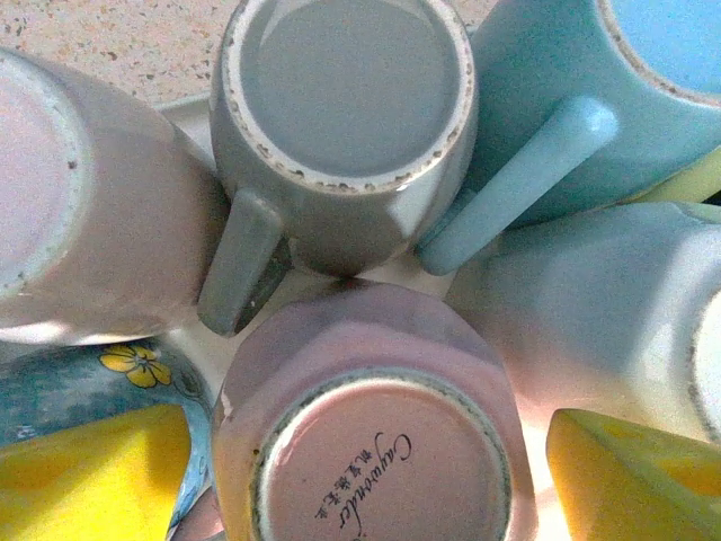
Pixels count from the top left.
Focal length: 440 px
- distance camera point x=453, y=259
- 14.5 cm
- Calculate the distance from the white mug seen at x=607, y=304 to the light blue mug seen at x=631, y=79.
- 4.9 cm
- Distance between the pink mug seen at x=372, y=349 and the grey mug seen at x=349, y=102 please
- 5.0 cm
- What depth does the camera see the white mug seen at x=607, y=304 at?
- 9.7 cm
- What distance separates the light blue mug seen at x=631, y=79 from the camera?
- 9.3 cm
